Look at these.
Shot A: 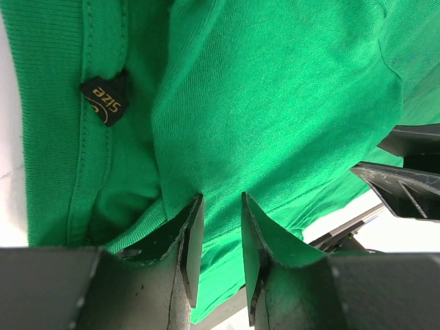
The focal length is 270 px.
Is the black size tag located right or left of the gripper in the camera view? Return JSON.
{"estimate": "left"}
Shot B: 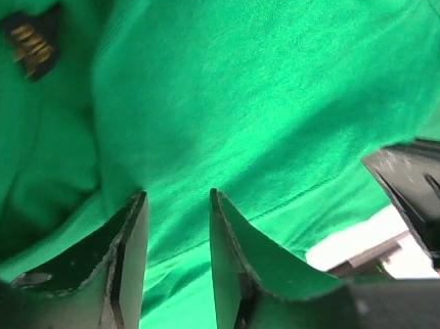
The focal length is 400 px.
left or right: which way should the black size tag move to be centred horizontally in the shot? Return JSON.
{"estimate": "right"}
